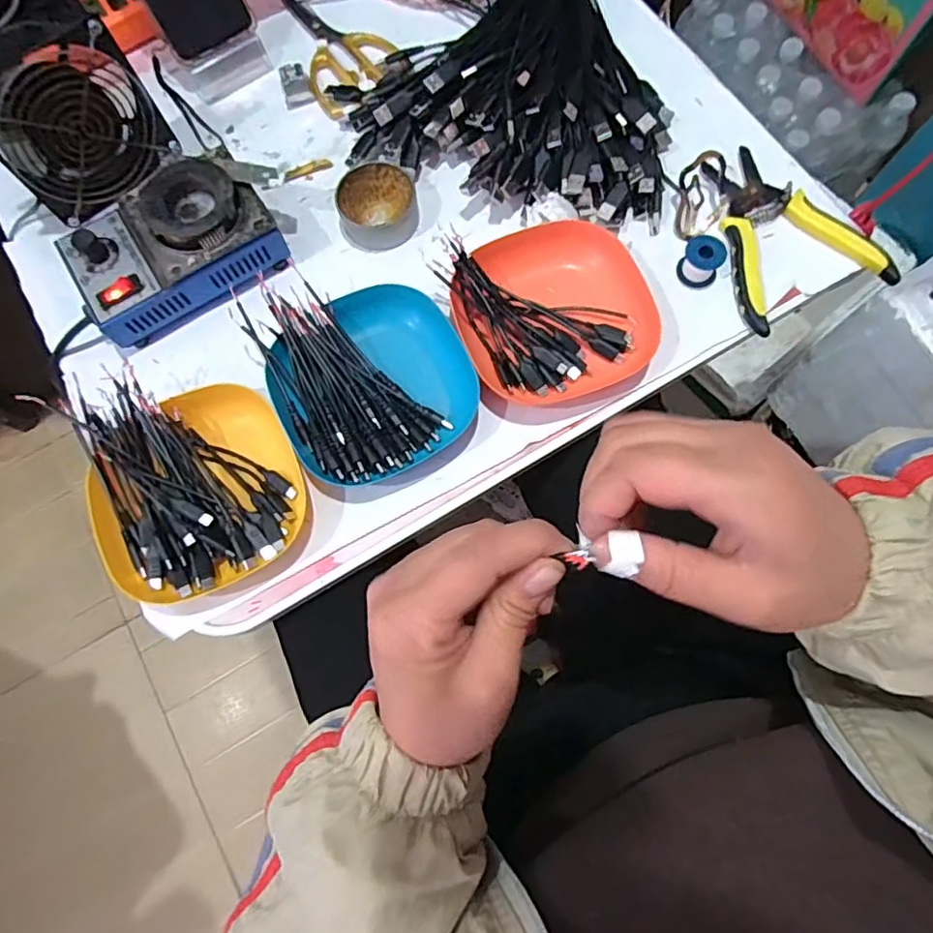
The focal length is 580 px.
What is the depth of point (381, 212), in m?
0.46
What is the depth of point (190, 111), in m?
0.52
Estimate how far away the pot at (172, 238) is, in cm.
45.0
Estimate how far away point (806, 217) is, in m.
0.45
